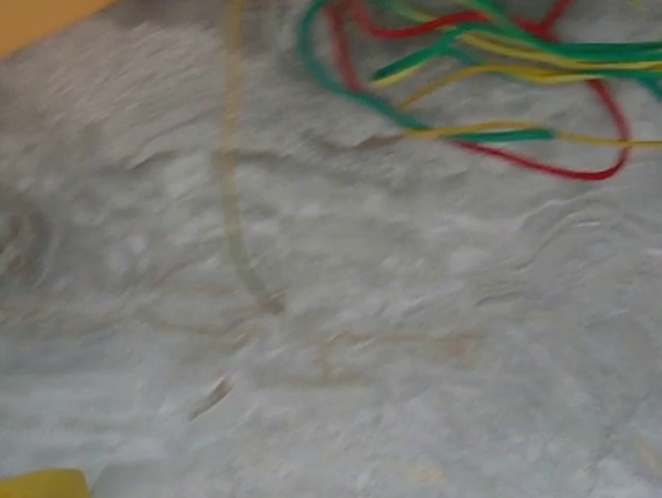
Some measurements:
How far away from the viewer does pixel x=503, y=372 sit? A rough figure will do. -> ~22 cm
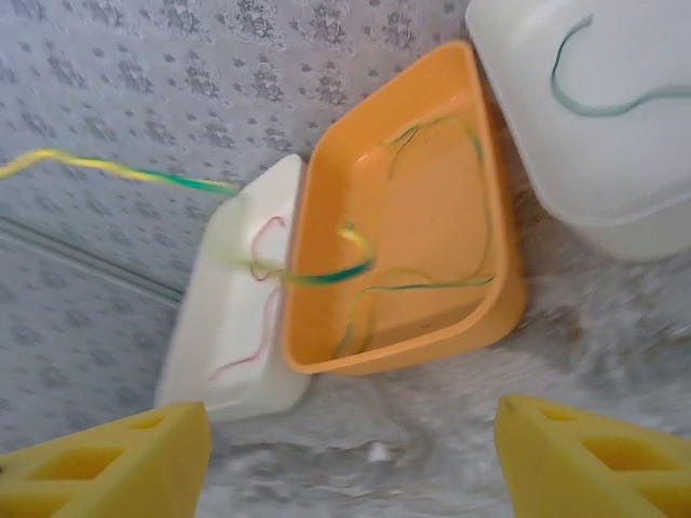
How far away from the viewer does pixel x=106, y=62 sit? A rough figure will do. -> ~53 cm
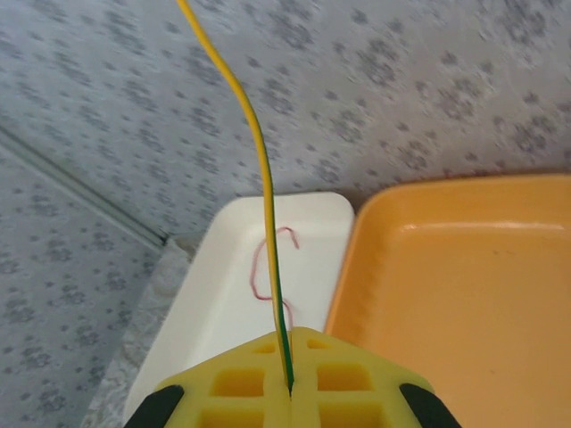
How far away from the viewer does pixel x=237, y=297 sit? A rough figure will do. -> ~56 cm
